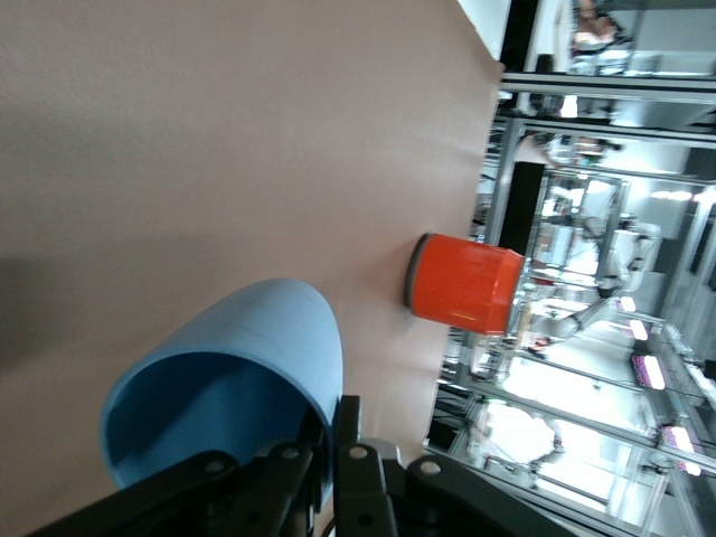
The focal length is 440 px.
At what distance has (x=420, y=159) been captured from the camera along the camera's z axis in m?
0.782

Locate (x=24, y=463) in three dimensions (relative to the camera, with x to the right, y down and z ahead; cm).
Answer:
(-21.0, 11.8, 26.8)

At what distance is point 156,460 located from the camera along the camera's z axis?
17.2cm

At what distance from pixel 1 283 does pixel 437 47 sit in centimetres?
71.4

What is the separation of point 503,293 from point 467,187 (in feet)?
1.511

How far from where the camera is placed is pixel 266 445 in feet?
0.448

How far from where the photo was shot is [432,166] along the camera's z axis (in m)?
0.850

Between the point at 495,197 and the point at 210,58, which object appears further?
the point at 495,197

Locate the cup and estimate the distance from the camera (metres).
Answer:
[223,375], 0.208 metres

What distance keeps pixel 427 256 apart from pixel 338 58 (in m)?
0.450

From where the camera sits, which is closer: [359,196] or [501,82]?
[359,196]

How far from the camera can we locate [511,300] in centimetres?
77.6

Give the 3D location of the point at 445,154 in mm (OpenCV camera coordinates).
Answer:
(177, -249, 909)

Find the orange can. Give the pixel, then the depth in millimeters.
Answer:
(464,282), 804 millimeters

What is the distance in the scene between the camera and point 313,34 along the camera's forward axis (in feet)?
1.404

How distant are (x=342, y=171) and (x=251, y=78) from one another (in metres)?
0.192

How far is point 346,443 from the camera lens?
12.7cm

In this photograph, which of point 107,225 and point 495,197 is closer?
point 107,225

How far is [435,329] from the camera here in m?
1.207
